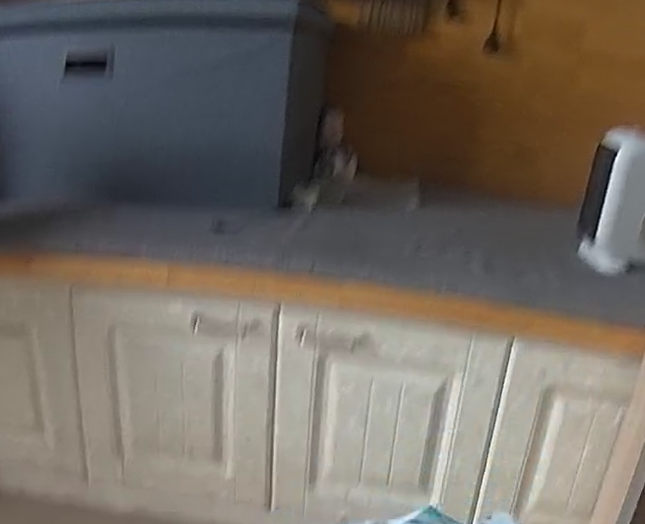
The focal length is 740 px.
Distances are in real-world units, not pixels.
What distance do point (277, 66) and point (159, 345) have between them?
0.504 meters

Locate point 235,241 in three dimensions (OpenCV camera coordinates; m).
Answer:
(-0.136, -0.035, 1.163)

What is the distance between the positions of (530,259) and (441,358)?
23.0cm

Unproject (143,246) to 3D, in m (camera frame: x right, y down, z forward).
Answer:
(-0.281, -0.033, 1.145)

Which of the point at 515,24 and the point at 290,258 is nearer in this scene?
the point at 290,258

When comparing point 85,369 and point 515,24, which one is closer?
point 85,369

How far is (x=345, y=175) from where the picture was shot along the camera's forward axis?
155.7cm

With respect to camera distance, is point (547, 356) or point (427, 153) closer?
point (547, 356)

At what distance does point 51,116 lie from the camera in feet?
4.281

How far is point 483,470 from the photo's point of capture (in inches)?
45.50

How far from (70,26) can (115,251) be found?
462mm

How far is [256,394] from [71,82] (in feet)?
2.204

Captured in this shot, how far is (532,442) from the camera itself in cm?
112.4

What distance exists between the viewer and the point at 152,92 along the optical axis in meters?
1.267

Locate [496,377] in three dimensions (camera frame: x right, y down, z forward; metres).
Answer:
(0.268, 0.174, 1.099)

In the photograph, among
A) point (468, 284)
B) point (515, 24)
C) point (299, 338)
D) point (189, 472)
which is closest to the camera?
point (468, 284)

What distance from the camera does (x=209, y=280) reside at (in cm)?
110.9

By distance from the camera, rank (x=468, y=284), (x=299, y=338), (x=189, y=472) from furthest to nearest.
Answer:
(x=189, y=472)
(x=299, y=338)
(x=468, y=284)

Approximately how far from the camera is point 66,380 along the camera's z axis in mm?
1240

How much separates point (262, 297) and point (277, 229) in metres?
0.161

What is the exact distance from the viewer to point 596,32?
1.460m

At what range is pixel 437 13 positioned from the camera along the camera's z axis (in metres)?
1.502

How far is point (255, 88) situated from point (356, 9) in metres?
0.412
